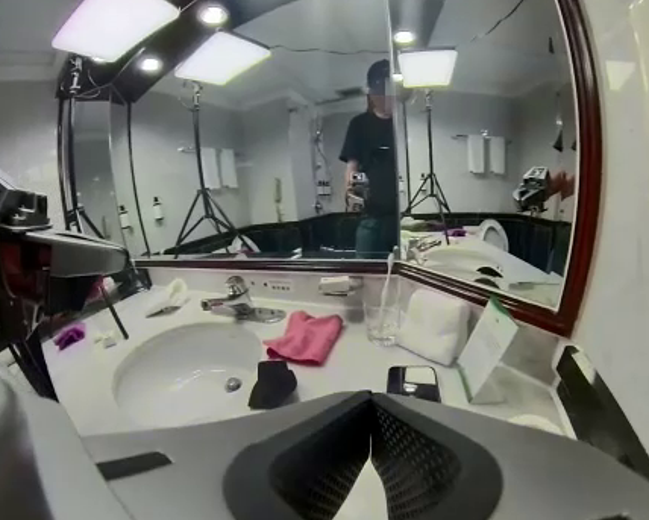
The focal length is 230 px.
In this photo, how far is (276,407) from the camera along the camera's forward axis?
31.9 centimetres

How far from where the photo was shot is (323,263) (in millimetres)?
619

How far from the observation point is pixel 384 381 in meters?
0.35

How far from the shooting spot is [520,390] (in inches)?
9.55

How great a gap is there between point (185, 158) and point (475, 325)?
88.52 inches

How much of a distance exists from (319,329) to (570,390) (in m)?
0.48

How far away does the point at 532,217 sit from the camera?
1.57 m

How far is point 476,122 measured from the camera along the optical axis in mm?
1705

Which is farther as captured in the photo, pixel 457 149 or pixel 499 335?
pixel 457 149

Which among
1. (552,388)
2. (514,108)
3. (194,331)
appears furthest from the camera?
(514,108)

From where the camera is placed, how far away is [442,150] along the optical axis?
189.6 centimetres

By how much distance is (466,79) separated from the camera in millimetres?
1546

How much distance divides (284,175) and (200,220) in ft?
3.95

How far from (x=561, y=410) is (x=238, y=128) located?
2862 millimetres

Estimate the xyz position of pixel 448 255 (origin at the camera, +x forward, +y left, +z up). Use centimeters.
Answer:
(96.1, -57.0, 2.7)

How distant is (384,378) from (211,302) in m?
0.46

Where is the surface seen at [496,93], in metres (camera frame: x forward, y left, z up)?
(1.552, -1.558, 1.682)

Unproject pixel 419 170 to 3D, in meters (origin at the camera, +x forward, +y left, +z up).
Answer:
(2.007, -0.882, 0.882)

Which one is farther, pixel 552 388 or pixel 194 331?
pixel 194 331

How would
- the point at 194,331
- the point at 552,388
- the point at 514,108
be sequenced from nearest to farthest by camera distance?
the point at 552,388, the point at 194,331, the point at 514,108

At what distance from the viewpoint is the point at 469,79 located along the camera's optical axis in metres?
1.53

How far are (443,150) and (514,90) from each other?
980mm

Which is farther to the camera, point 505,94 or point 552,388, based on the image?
point 505,94
